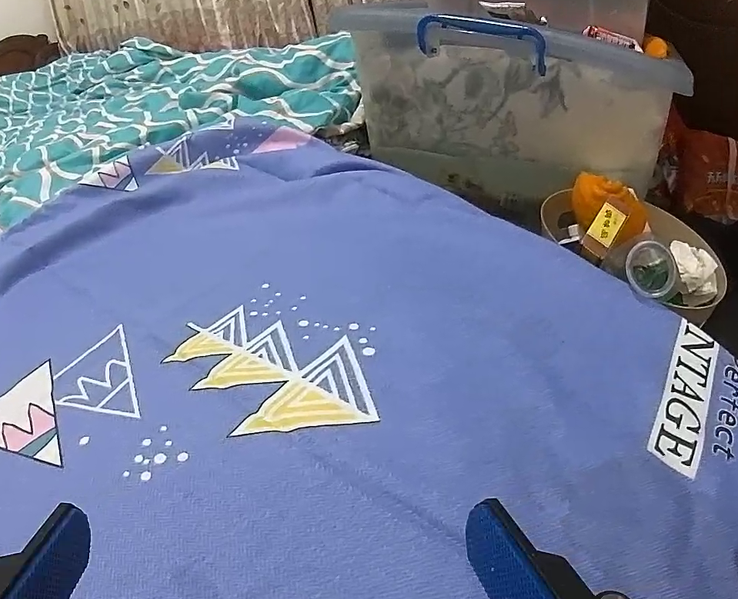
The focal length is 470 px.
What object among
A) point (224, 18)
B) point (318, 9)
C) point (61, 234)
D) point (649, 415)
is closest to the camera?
point (649, 415)

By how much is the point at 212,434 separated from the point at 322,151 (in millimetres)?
373

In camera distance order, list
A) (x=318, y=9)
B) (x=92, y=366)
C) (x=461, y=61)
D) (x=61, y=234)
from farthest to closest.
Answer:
1. (x=318, y=9)
2. (x=461, y=61)
3. (x=61, y=234)
4. (x=92, y=366)

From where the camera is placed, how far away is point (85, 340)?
0.995 feet

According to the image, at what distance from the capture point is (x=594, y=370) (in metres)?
0.27

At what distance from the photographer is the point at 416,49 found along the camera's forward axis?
1.756 ft

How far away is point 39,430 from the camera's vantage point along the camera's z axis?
0.768 ft

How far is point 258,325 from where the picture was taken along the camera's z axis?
30.5 cm

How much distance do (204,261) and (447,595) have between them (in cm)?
31.2

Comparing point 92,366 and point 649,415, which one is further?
point 92,366

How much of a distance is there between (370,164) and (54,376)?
0.35 meters

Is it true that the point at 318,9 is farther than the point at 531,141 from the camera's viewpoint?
Yes

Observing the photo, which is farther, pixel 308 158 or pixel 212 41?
pixel 212 41

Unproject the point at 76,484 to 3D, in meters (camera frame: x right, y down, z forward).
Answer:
(-0.156, 0.097, 0.205)

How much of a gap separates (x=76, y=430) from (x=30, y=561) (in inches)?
8.07

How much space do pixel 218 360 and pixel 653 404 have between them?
10.68 inches

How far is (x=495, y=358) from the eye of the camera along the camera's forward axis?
0.908 feet

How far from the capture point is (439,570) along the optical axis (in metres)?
0.18

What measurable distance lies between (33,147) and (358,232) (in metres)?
0.96

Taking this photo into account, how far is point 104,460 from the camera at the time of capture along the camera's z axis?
8.61 inches

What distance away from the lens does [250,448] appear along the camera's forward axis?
0.23 meters

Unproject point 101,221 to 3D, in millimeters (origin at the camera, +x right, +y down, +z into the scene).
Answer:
(-278, -93, 444)

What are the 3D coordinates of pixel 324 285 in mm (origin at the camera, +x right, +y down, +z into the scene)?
(-32, -10, 340)
